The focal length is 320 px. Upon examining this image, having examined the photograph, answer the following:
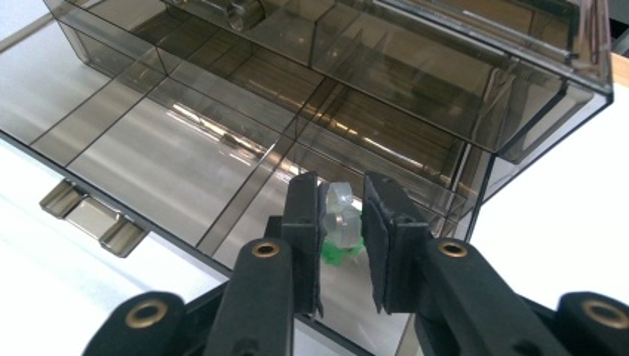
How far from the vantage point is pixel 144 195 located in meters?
0.156

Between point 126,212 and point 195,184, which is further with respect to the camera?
point 195,184

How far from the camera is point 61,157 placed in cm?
16.1

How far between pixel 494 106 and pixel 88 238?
16.8 centimetres

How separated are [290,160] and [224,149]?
3.7cm

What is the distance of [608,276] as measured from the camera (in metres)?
0.166

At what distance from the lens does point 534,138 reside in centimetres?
9.6

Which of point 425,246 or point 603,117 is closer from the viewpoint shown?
point 425,246

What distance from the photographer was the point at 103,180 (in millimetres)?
157

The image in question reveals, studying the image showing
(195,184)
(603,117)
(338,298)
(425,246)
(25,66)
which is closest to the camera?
(425,246)

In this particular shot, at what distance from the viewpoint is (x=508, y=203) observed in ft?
0.611

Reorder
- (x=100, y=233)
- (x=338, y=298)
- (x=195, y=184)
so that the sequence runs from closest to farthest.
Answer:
1. (x=100, y=233)
2. (x=338, y=298)
3. (x=195, y=184)

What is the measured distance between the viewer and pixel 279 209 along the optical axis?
15.9 cm

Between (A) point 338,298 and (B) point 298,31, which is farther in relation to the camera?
(A) point 338,298

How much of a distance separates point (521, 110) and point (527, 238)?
0.113 meters

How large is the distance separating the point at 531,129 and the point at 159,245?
149 millimetres

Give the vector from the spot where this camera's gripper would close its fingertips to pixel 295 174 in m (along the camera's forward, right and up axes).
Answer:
(0.053, -0.018, 0.008)

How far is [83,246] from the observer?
14.0 cm

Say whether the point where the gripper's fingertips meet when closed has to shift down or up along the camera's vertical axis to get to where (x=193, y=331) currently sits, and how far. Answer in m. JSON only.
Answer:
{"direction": "down", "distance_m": 0.021}

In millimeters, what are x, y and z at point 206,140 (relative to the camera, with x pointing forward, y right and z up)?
(178, -59, 21)

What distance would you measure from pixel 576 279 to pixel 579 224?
3.8cm

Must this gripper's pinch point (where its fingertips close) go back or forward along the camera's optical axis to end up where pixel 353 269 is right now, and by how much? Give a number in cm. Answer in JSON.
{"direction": "forward", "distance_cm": 3.3}

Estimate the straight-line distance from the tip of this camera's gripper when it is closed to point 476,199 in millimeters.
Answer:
56

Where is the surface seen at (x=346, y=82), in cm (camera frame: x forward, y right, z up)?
(11.5, 1.2, 3.4)

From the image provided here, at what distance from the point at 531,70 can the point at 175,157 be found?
0.156 metres

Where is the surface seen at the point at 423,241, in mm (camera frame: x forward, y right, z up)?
(73, 25, -14)

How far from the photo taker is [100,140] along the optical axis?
17.0 cm
